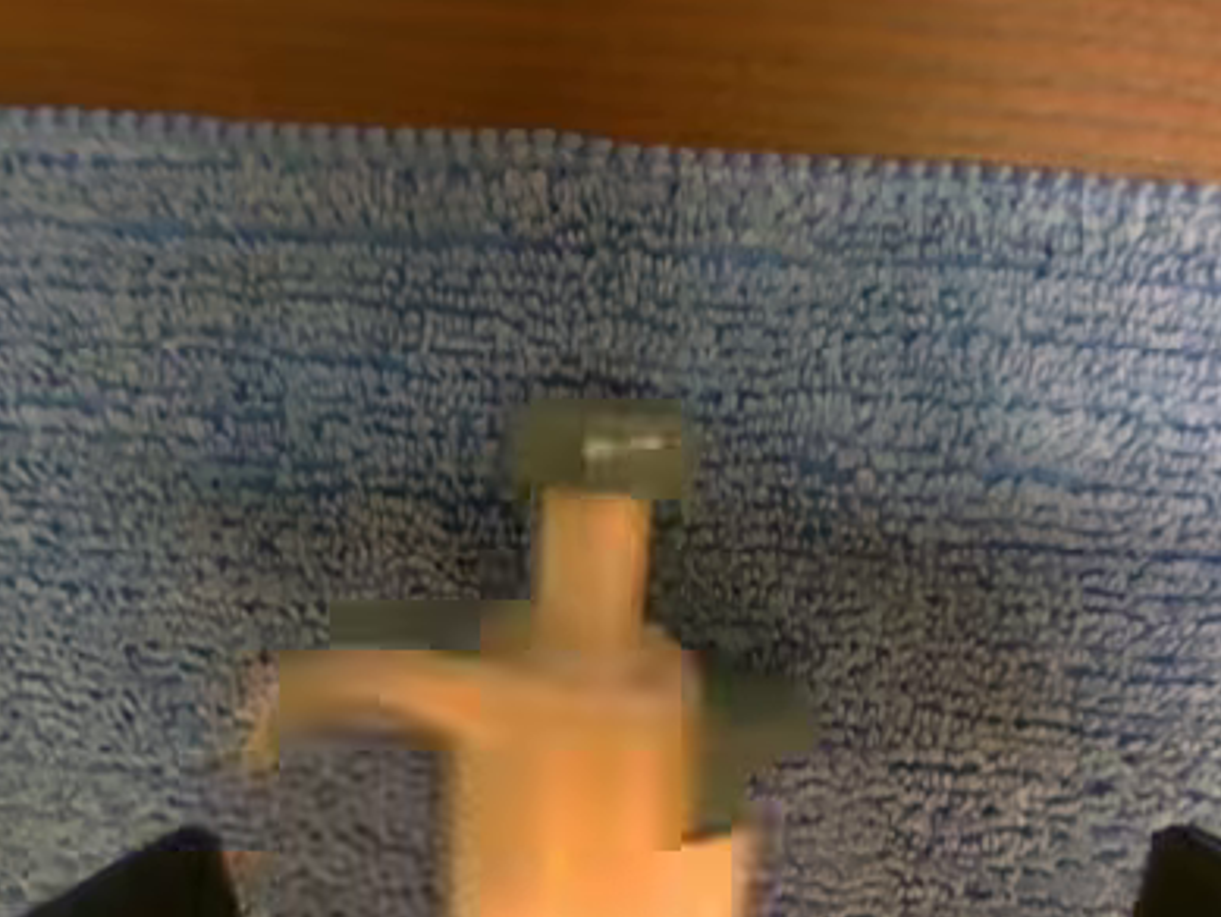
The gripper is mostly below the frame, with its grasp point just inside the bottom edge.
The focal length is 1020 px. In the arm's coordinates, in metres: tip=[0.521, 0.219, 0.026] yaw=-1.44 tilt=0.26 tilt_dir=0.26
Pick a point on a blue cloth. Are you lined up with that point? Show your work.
Blue cloth: at (1188, 516)
Going straight down, the gripper lands at: (669, 849)
Error right in the image ≈ 0.055 m
Error up in the image ≈ 0.032 m
Image right, in the arm's axes = (cos(yaw), sin(yaw)) = (cos(-1.44), sin(-1.44)) = (0.130, -0.991)
Image up, in the arm's axes = (-sin(yaw), cos(yaw)) = (0.991, 0.130)
Move = error right × image right + error up × image up = 0.055 × (0.130, -0.991) + 0.032 × (0.991, 0.130) = (0.039, -0.050) m
Target = tip + move = (0.521, 0.219) + (0.039, -0.050) = (0.560, 0.169) m
Length of the move = √(0.039² + (-0.050)²) = 0.063 m
Lined up (within 0.02 m)? 0.063 ≥ 0.02, so no
